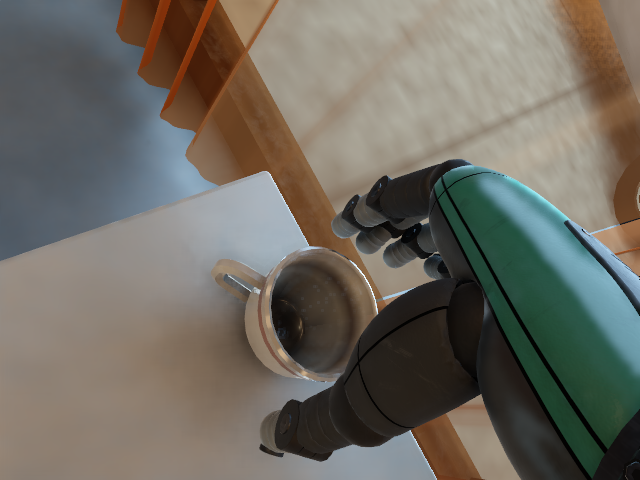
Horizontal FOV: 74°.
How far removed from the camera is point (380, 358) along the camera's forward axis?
0.104m

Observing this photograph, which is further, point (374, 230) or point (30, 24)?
point (30, 24)

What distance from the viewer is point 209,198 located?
0.237 metres

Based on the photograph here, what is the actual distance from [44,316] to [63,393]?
33mm

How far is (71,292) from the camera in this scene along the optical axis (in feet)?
0.611

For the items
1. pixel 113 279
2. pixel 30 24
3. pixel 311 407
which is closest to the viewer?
pixel 311 407

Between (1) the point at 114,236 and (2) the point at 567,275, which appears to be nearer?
(2) the point at 567,275

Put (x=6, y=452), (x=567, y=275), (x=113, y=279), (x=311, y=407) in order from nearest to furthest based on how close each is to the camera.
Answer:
(x=567, y=275)
(x=311, y=407)
(x=6, y=452)
(x=113, y=279)

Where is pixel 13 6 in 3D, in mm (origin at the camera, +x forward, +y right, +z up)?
(959, -698, 532)

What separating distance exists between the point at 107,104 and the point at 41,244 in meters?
0.375

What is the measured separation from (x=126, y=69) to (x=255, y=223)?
40.19 inches

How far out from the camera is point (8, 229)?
82.0 cm

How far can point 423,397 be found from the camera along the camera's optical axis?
0.099 meters

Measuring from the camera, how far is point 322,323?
0.233 m

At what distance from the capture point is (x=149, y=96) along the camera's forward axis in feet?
3.522

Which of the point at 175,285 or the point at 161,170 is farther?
the point at 161,170

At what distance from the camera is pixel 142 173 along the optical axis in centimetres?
100.0

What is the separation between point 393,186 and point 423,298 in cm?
7.5

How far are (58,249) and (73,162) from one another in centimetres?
86.6

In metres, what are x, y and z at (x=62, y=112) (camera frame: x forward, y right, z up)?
(0.945, -0.578, 0.286)

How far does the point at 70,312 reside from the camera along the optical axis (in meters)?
0.184

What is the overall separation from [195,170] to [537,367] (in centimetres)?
108.5

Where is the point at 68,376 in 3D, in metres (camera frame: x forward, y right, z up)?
(0.176, -0.105, -0.057)
